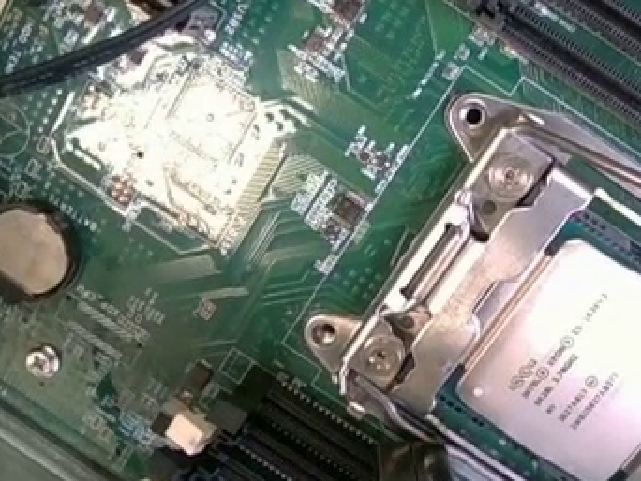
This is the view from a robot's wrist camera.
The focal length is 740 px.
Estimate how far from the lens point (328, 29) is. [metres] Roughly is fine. around 0.15 metres
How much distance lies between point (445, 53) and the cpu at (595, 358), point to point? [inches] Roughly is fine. around 3 inches
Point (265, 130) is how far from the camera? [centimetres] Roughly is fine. around 16 centimetres
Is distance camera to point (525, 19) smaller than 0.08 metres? no
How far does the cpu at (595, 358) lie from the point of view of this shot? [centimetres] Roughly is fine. around 14 centimetres
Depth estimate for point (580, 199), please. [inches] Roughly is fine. around 5 inches
